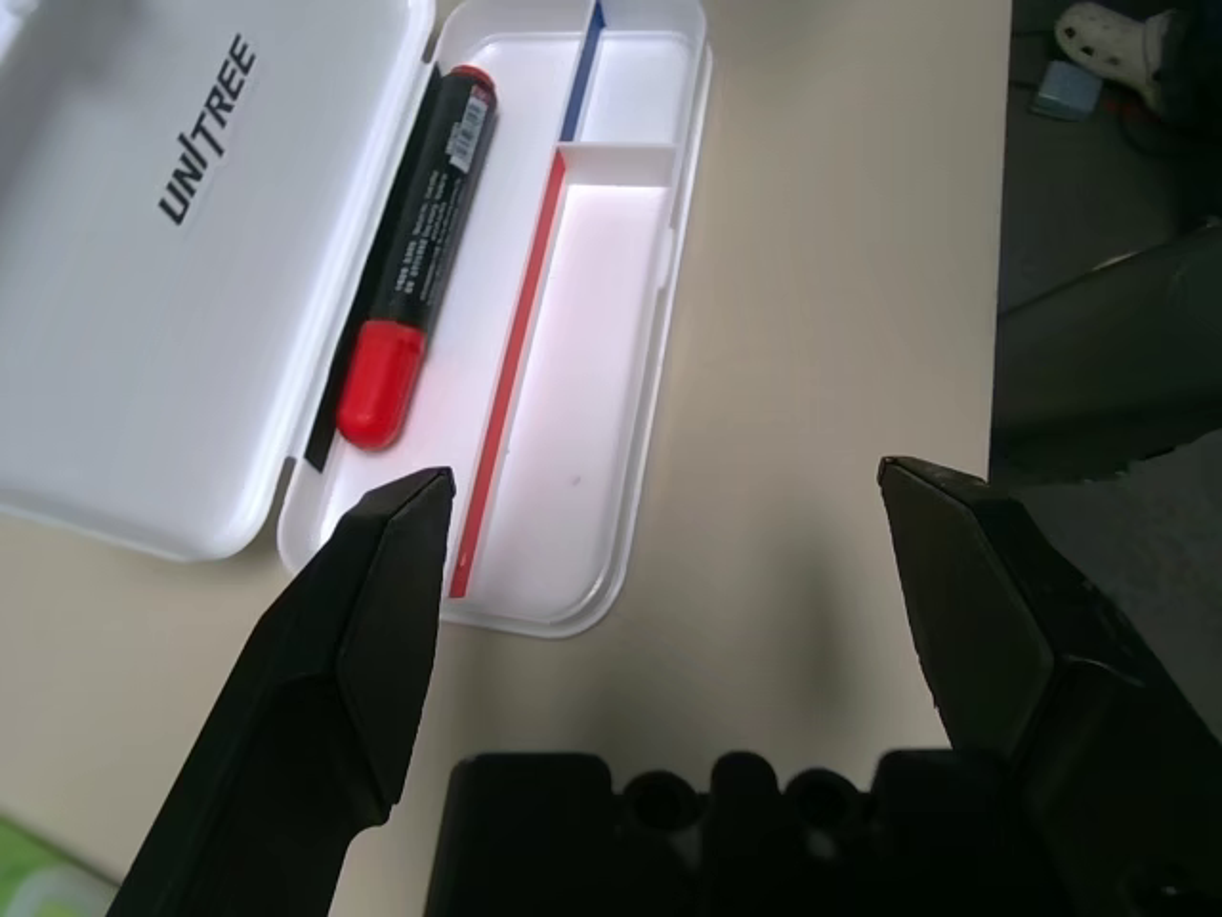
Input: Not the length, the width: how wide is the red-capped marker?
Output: 0.016 m
